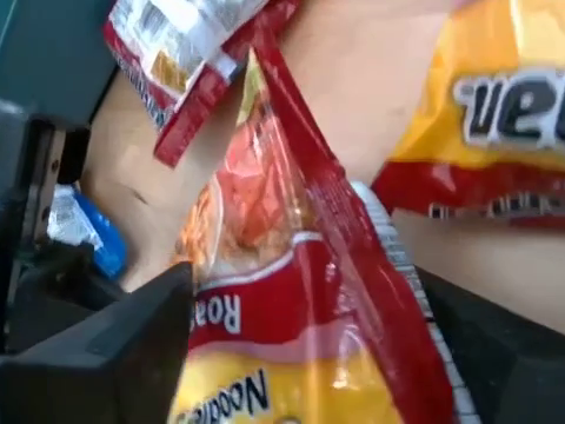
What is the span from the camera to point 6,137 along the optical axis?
0.423ft

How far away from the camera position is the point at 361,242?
0.080 m

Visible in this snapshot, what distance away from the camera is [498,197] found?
88 mm

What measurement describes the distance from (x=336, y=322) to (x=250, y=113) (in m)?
0.055

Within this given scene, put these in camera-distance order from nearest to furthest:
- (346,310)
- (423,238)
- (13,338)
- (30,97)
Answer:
(346,310) → (423,238) → (13,338) → (30,97)

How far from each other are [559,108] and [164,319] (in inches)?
3.27

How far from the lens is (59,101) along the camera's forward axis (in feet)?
0.849

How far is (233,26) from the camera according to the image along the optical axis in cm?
15.7

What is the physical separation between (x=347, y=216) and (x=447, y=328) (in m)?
0.030

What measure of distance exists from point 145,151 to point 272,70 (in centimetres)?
16.6

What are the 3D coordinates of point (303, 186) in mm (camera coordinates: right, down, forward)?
(4, -5, 82)

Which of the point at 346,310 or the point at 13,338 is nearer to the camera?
the point at 346,310

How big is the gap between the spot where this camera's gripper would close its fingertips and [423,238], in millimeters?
41

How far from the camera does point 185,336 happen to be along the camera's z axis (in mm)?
91

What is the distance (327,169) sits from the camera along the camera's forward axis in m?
0.086

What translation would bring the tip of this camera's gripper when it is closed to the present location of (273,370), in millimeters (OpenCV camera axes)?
(-4, 15, -28)

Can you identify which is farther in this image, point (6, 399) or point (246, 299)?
point (246, 299)

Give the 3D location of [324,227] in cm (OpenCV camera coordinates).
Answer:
(0.8, 0.3, 7.9)

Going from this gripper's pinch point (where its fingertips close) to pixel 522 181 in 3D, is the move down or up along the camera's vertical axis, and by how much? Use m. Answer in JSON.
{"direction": "up", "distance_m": 0.025}

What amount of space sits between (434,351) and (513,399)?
1.4cm

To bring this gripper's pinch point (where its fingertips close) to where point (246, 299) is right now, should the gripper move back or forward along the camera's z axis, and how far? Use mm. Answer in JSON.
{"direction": "back", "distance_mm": 22}

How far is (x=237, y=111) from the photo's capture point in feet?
0.611

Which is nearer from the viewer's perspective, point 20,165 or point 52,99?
point 20,165

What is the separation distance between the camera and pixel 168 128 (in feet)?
0.563

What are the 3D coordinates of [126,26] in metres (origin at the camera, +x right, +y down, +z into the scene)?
(-0.087, -0.104, 0.207)

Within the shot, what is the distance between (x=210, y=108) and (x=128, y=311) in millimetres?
119

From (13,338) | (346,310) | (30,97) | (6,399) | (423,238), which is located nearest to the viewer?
(6,399)
